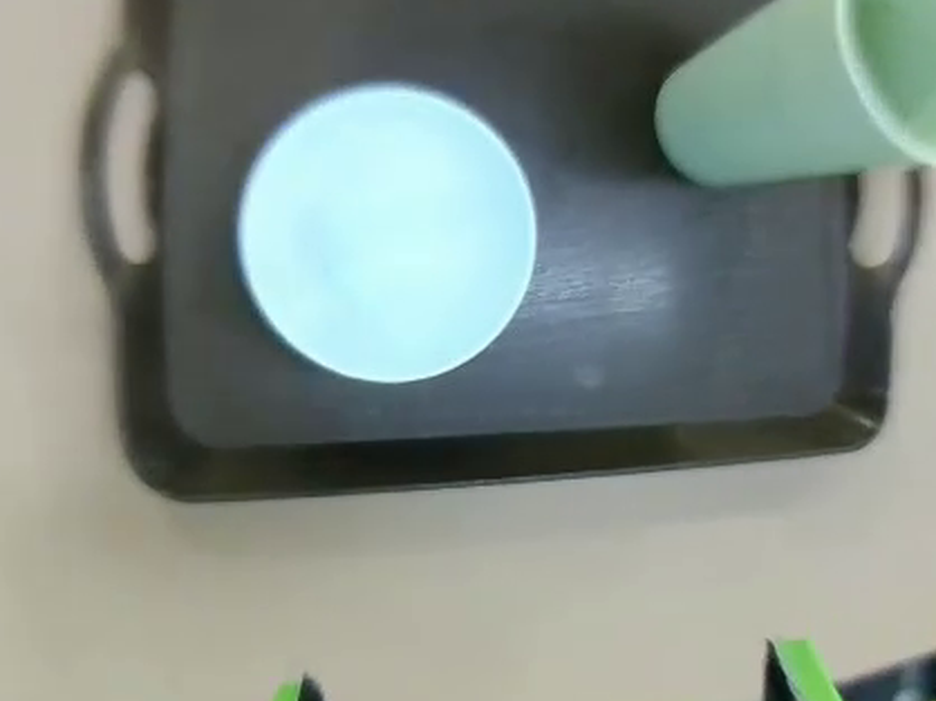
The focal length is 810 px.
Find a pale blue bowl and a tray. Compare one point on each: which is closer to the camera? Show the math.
Pale blue bowl: pixel (384, 216), depth ≈ 32.5 cm
Tray: pixel (697, 325), depth ≈ 43.8 cm
Compare the depths: 32.5 < 43.8
Answer: pale blue bowl
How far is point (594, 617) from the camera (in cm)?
43.9
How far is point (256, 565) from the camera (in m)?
0.361
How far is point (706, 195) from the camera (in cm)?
43.2
